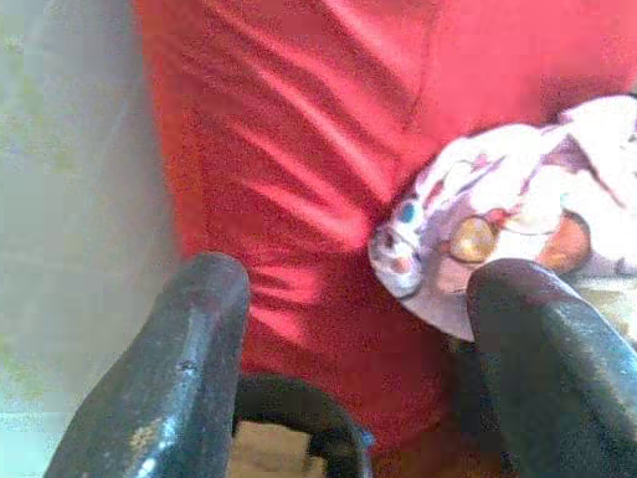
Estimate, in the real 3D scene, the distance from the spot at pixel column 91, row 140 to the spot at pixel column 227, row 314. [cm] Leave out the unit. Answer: 55.1
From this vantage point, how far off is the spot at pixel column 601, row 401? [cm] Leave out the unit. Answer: 5.8
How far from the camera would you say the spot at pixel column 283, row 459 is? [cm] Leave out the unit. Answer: 70.5
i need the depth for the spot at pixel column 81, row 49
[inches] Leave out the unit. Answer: 20.5
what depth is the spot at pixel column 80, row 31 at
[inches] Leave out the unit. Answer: 20.2
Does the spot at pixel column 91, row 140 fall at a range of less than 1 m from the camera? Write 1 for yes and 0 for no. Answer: 1
